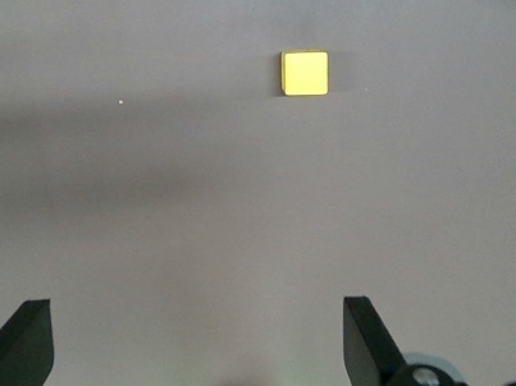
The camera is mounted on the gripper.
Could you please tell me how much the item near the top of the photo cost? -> I'm sorry, but its price can't be told from the photo.
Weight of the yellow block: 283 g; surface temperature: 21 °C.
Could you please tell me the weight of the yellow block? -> The yellow block weighs 283 g.
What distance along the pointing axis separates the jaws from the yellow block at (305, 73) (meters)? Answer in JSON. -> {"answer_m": 0.426}
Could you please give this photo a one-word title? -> Block
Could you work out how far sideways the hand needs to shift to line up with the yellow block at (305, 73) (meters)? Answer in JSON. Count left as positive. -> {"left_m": -0.102}
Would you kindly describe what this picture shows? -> The picture shows a yellow block on a plain grey surface, with two dark gripper fingers at the bottom corners.
